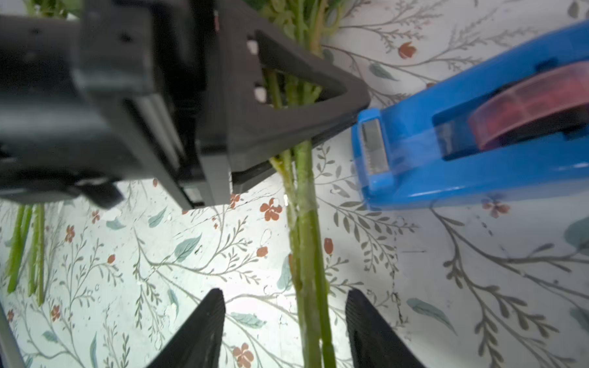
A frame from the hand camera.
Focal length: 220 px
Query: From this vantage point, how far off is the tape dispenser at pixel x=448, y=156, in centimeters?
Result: Maybe 10.5 centimeters.
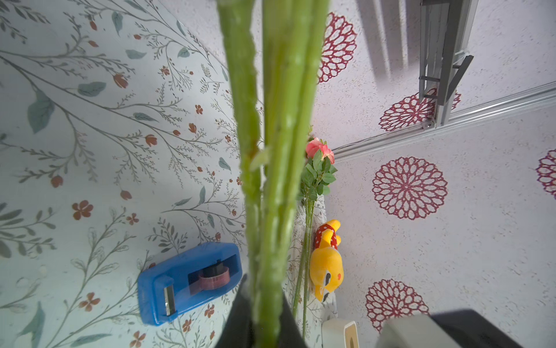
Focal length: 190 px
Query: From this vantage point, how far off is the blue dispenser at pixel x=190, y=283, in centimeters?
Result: Maybe 22.4 centimeters.
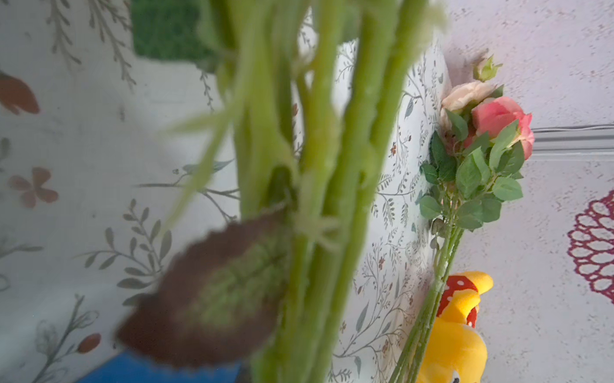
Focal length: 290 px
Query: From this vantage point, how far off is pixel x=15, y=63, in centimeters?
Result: Maybe 7.4 centimeters.
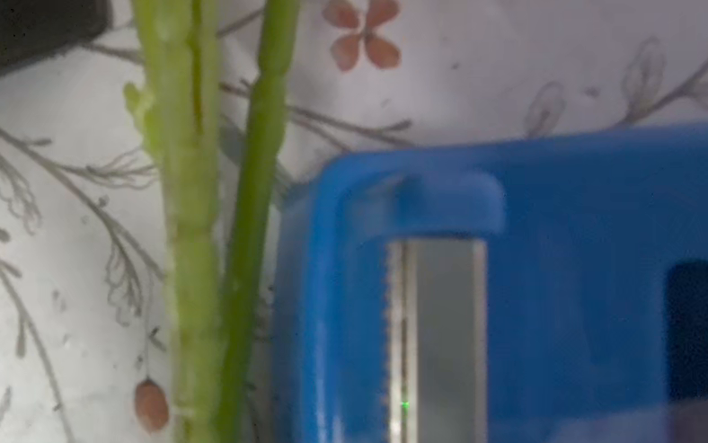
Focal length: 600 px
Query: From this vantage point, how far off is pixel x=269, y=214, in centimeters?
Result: Maybe 10.0 centimeters.
